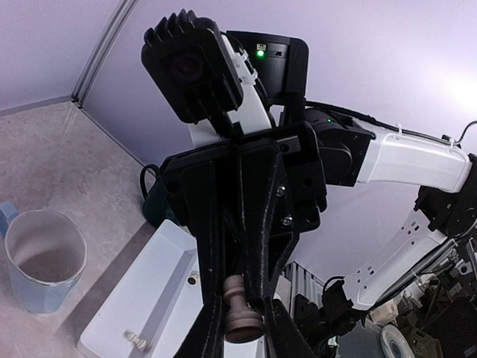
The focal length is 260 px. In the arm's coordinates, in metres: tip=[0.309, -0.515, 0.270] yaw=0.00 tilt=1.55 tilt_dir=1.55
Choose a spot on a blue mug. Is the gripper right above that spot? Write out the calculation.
Blue mug: pixel (45, 245)
Where the gripper would land: (242, 309)
Error right in the picture ≈ -0.122 m
Error up in the picture ≈ 0.107 m
Picture right, in the arm's axes = (cos(yaw), sin(yaw)) = (cos(0.00), sin(0.00)) = (1.000, 0.000)
Picture up, in the arm's axes = (-sin(yaw), cos(yaw)) = (0.000, 1.000)
Move = error right × picture right + error up × picture up = -0.122 × (1.000, 0.000) + 0.107 × (0.000, 1.000) = (-0.122, 0.107) m
Target = tip + move = (0.309, -0.515) + (-0.122, 0.107) = (0.187, -0.408) m
Length of the move = √((-0.122)² + 0.107²) = 0.162 m
Lined up (within 0.02 m)? 0.162 ≥ 0.02, so no
